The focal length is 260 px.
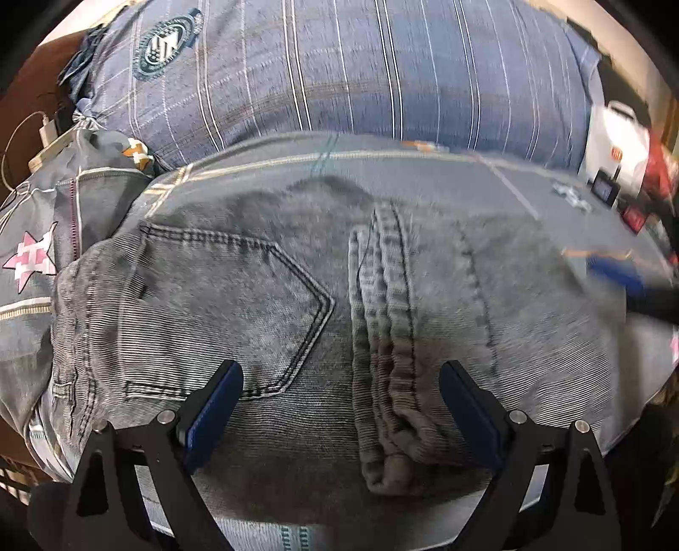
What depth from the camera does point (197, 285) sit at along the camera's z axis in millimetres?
158

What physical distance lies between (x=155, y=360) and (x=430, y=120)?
46.2 centimetres

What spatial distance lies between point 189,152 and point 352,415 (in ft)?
1.540

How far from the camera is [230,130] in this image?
0.346m

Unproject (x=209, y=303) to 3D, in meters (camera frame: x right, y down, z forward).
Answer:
(-0.082, 0.009, 0.154)

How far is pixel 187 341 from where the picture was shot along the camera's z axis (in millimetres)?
139

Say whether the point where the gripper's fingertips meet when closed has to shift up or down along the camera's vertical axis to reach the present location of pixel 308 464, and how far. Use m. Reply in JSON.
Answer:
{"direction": "down", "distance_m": 0.050}

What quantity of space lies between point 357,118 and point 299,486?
0.441 metres

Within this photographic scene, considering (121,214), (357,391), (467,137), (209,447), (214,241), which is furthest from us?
(467,137)

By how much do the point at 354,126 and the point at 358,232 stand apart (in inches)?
10.70

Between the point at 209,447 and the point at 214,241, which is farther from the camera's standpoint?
the point at 214,241

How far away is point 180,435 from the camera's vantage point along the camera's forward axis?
0.061 metres

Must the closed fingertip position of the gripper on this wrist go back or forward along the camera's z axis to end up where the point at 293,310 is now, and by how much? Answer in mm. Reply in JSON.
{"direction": "forward", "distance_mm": 25}

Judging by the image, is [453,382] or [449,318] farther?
[449,318]

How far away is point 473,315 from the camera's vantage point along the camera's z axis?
150mm

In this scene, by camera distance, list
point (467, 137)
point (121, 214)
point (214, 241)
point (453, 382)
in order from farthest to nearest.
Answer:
point (467, 137) > point (121, 214) > point (214, 241) > point (453, 382)

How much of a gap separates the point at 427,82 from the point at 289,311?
40.6cm

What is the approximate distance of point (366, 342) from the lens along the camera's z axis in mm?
145

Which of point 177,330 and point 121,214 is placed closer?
point 177,330

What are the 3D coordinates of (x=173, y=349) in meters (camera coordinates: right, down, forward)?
(-0.100, 0.036, 0.134)

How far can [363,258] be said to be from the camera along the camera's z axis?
0.179 m

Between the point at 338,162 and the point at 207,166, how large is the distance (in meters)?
0.192

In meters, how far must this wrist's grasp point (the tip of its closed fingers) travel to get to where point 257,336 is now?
0.048

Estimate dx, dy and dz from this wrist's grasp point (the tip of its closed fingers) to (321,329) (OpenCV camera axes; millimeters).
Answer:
(-10, -11, 20)

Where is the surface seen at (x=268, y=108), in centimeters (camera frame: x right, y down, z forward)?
(-10.9, -28.4, 32.9)

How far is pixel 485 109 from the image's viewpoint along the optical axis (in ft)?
1.026

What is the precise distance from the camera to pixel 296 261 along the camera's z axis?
0.175 meters
